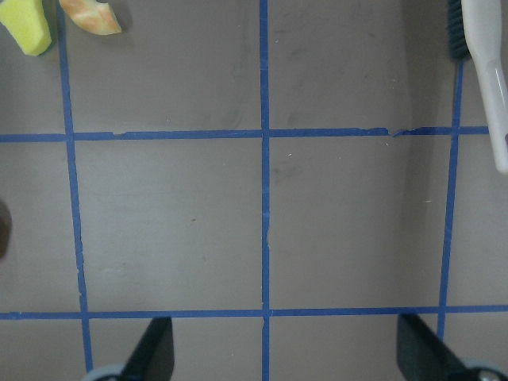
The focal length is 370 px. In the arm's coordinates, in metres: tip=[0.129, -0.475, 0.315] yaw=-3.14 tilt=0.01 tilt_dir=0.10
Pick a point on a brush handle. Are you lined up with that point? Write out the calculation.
Brush handle: at (490, 77)
Going straight down, the gripper lands at: (267, 212)
Error right in the picture ≈ 0.239 m
Error up in the picture ≈ 0.154 m
Picture right, in the arm's axes = (cos(yaw), sin(yaw)) = (cos(-3.14), sin(-3.14)) = (-1.000, -0.002)
Picture up, in the arm's axes = (-sin(yaw), cos(yaw)) = (0.002, -1.000)
Move = error right * picture right + error up * picture up = 0.239 * (-1.000, -0.002) + 0.154 * (0.002, -1.000) = (-0.239, -0.154) m
Target = tip + move = (0.129, -0.475) + (-0.239, -0.154) = (-0.110, -0.629) m
Length of the move = sqrt((-0.239)^2 + (-0.154)^2) = 0.284 m
Lined up (within 0.02 m)? 0.284 >= 0.02, so no
